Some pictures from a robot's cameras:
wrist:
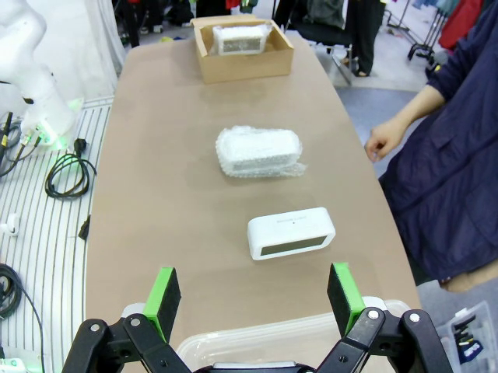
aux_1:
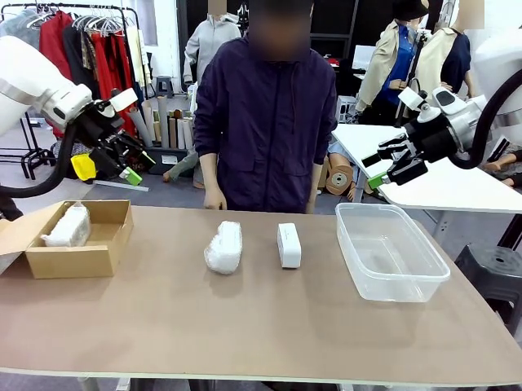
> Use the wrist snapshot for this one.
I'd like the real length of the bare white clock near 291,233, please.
13.6 centimetres
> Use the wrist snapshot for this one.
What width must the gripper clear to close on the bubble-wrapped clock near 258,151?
9.8 centimetres
